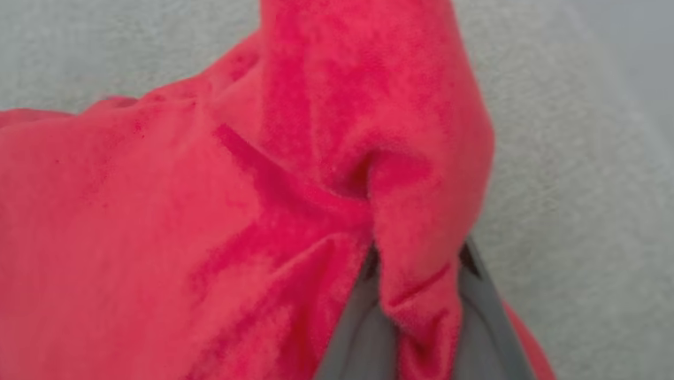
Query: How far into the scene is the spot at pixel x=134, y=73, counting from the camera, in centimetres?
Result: Close to 19.8 centimetres.
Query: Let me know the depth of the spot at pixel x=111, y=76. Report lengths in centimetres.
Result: Around 19.9 centimetres.
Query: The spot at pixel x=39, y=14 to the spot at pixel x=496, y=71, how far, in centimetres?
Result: I'd say 20.7 centimetres.
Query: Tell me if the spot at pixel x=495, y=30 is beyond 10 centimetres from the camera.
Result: Yes.
